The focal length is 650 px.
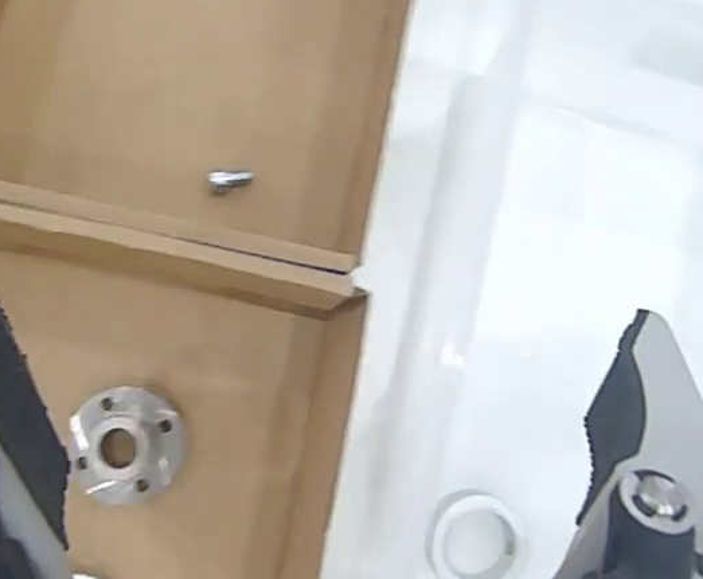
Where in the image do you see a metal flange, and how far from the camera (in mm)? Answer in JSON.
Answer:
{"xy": [128, 445], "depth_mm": 304}

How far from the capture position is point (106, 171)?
0.322 m

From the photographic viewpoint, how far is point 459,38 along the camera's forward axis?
1.192 ft

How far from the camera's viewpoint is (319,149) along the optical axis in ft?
1.109

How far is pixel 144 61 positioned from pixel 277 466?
22.1 cm

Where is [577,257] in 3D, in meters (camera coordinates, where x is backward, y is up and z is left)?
(-0.357, 0.018, -0.122)

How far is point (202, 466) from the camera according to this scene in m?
0.312

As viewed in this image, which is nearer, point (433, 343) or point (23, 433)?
point (23, 433)

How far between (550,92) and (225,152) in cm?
18.6

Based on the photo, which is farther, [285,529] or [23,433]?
[285,529]

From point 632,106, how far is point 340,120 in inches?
6.74

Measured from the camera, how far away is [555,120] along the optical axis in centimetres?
36.7

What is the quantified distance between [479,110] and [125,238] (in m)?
0.208

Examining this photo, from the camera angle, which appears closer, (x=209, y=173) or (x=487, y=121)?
(x=209, y=173)

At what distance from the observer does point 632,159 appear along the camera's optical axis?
37.1cm

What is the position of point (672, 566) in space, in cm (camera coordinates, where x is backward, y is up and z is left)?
(-7.7, -3.3, -3.8)

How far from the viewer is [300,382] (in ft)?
1.059

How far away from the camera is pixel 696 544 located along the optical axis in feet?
0.279

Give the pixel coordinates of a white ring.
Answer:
(475, 536)
